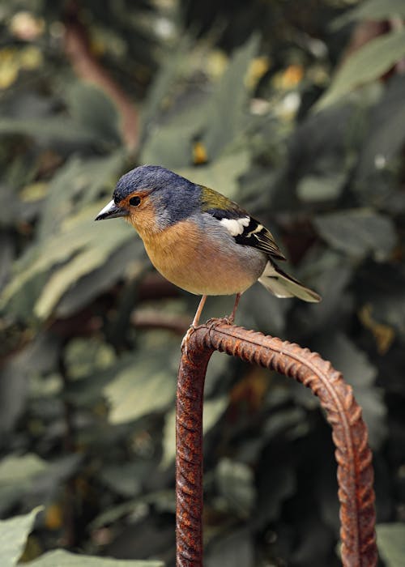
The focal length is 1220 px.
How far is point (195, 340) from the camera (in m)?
0.584
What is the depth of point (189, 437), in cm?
56.8
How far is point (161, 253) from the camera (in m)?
0.622
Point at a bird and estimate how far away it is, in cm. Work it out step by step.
Position in the image: (200, 238)
Endpoints: (117, 185), (317, 301)
Size in the image = sqrt((317 - 117)**2 + (301 - 185)**2) = 231 px
Physical size ~ 12.0 cm
Depth = focal length * physical size / size in the image = 1220 * 12.0 / 231 = 63.4 cm
